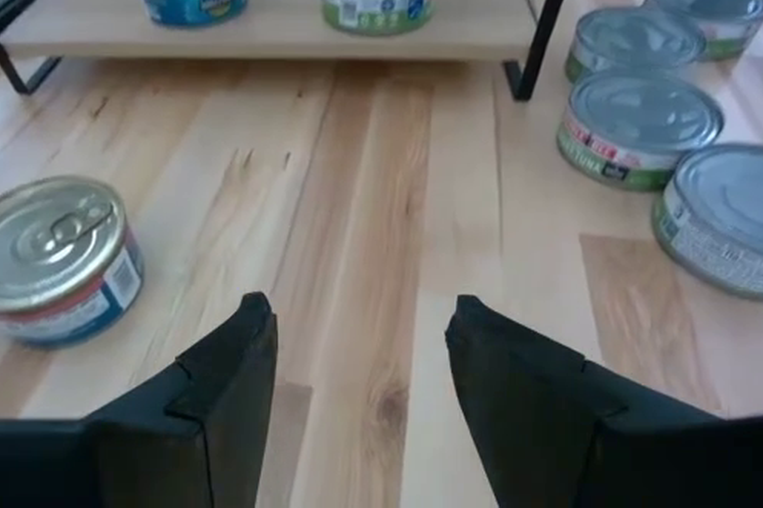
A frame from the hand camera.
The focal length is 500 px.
Which edge of the photo, right or left, is the blue-and-red-labelled tin at [42, 257] farther from?
right
In a vertically flipped version of this photo, is the green-labelled tuna tin at [728, 207] on the right or left?
right
